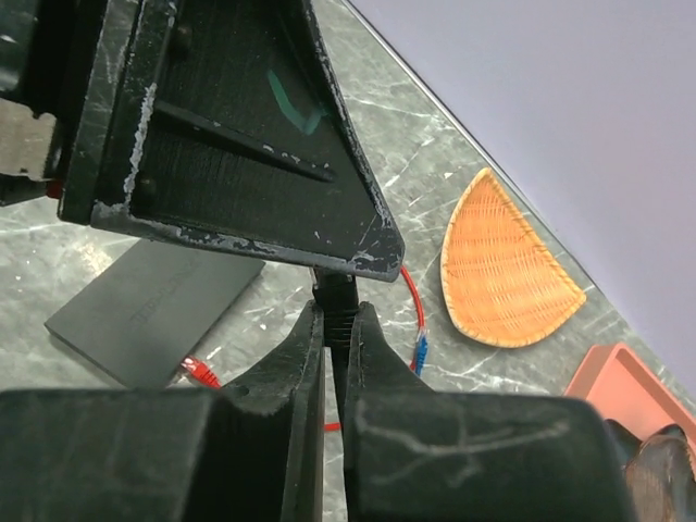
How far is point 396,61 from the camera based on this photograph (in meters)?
0.69

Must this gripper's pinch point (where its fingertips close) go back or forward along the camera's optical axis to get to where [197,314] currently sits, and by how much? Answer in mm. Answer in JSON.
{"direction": "forward", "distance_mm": 227}

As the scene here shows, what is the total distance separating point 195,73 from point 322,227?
44mm

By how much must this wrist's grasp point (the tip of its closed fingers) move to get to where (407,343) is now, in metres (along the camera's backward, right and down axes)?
(-0.331, 0.062, 0.076)

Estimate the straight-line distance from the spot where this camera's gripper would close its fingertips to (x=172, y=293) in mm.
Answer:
274

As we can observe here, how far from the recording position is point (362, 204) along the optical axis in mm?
113

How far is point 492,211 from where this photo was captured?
1.903 ft

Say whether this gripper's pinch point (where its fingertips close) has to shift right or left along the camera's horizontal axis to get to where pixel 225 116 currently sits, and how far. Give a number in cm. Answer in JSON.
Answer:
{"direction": "left", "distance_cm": 2.1}

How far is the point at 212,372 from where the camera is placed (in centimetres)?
38.3

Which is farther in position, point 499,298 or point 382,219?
point 499,298

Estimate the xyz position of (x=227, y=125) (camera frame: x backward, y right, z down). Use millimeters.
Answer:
(-85, -26, -27)

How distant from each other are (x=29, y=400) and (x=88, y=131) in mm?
46

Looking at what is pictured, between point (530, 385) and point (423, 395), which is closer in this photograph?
point (423, 395)

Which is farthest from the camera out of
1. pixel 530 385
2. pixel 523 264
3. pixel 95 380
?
pixel 523 264

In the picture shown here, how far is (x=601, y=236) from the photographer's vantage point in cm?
63.5

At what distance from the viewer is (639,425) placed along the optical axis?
550 millimetres

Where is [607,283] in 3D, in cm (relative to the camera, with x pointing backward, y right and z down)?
(-66.5, 39.3, 3.8)

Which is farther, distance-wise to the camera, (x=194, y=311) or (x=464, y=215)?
(x=464, y=215)

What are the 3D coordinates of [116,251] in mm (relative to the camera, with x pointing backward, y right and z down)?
(-394, -222, -7)

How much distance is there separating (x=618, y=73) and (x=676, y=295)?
1.049 feet

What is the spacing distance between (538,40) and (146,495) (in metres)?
0.67

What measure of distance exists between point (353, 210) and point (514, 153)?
0.63m

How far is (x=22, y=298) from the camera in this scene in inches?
13.73

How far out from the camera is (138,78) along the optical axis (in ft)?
0.22

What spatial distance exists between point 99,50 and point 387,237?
3.06 inches

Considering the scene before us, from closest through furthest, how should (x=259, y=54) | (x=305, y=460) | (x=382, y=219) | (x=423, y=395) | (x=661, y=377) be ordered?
1. (x=423, y=395)
2. (x=305, y=460)
3. (x=259, y=54)
4. (x=382, y=219)
5. (x=661, y=377)

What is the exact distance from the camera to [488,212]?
57.8cm
